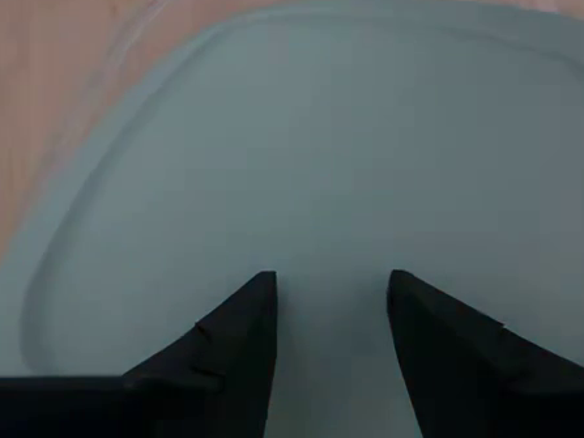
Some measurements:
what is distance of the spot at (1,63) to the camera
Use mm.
About 210 mm from the camera.

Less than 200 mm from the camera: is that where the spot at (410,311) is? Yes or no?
yes

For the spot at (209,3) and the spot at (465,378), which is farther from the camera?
Probably the spot at (209,3).

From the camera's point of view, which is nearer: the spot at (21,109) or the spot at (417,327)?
The spot at (417,327) is the nearer one.

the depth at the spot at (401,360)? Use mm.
Looks like 94 mm.

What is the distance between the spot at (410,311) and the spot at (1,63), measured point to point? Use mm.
Best guess: 231 mm.

